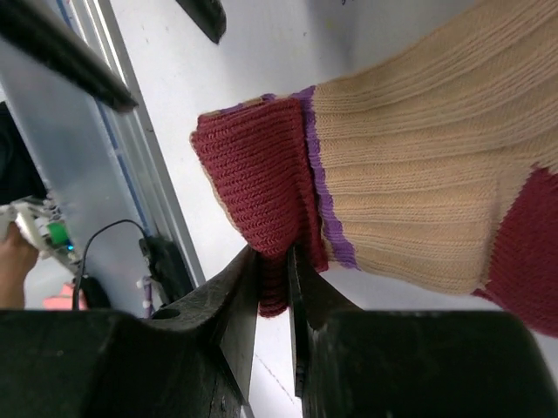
What is the distance between the camera and the surface at (251, 212)?
The surface at (251, 212) lies at roughly 12.6 cm from the camera.
4 cm — is the surface at (522, 251) closer than that to the camera? True or false?
false
From where this photo was taken, how far away is the surface at (46, 226)?
In this image, the depth of the surface at (46, 226) is roughly 73.1 cm.
How far into the scene is the surface at (440, 83), counting from the camera?
The surface at (440, 83) sits 9.4 cm from the camera.
Give me the depth of the surface at (534, 309).
The camera sees the surface at (534, 309) at a depth of 9.5 cm.
Where along the depth axis is the surface at (533, 67), counting from the camera?
Measured from the camera, the surface at (533, 67) is 7.9 cm away.
depth of the surface at (407, 111)
Looking through the camera, the surface at (407, 111) is about 10.2 cm away.
